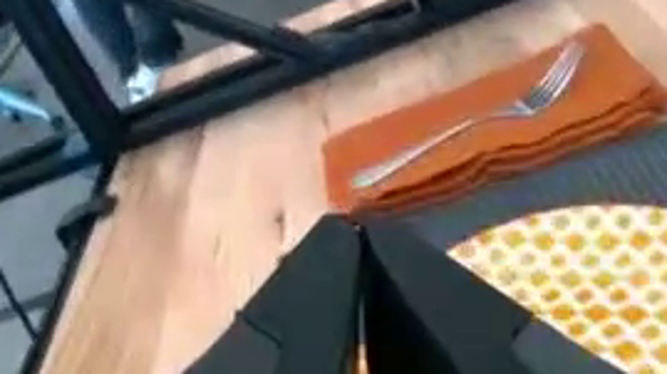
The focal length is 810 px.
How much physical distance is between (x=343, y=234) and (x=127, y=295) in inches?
20.92

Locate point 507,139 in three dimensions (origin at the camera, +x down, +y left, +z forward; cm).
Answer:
(-3.2, -11.4, 54.1)

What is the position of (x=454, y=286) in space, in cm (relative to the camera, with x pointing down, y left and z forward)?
(1.0, -1.2, 8.2)

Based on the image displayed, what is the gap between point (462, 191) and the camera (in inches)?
21.18

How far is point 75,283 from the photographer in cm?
64.3

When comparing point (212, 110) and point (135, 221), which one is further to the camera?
point (212, 110)

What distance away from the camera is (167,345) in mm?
534

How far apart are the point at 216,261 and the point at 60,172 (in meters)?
0.315

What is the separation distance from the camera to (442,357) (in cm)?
7.2

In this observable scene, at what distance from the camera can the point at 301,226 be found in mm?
581

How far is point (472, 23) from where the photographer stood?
2.421 ft

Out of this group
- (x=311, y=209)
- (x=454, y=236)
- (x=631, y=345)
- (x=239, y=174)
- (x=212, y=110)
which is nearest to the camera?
(x=631, y=345)

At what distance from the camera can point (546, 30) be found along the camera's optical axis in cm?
67.4

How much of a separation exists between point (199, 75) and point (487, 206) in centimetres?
47.7

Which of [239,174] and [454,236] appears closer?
[454,236]

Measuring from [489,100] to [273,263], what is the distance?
0.196 meters

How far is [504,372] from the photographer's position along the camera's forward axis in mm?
66

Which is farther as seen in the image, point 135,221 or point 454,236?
point 135,221

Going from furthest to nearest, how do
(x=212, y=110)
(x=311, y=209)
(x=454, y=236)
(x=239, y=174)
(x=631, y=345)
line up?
1. (x=212, y=110)
2. (x=239, y=174)
3. (x=311, y=209)
4. (x=454, y=236)
5. (x=631, y=345)

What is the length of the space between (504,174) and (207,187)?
0.268 meters

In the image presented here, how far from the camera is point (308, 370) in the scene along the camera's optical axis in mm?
65

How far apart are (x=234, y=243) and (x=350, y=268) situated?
1.703 feet

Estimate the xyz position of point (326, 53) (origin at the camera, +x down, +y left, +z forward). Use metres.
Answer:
(-0.129, 0.008, 0.765)
